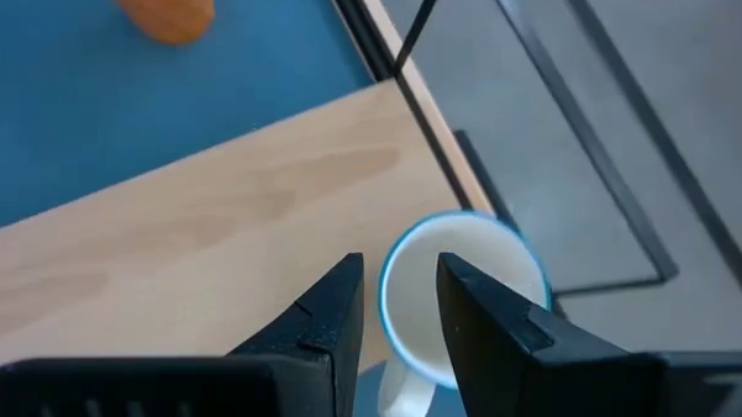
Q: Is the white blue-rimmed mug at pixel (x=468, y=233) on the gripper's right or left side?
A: right
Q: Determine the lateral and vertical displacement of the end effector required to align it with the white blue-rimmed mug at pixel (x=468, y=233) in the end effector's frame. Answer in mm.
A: right: 39 millimeters, down: 31 millimeters
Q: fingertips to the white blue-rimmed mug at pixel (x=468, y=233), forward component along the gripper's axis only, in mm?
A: 95 millimeters
